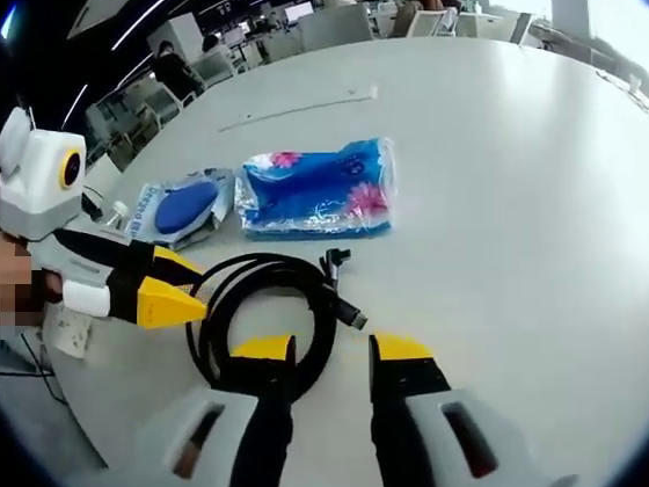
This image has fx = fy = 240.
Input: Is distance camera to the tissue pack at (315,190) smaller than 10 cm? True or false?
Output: False
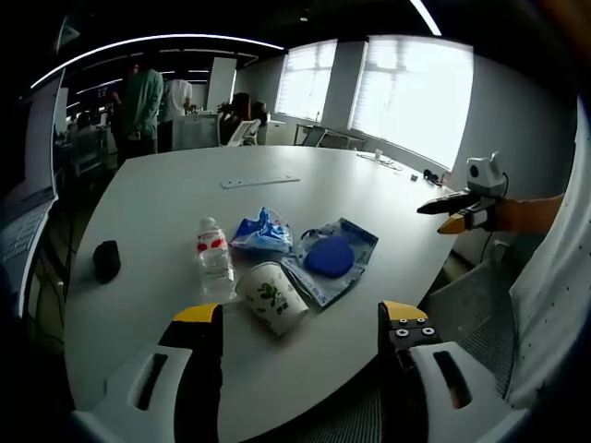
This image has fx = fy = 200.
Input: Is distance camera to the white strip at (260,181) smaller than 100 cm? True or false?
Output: True
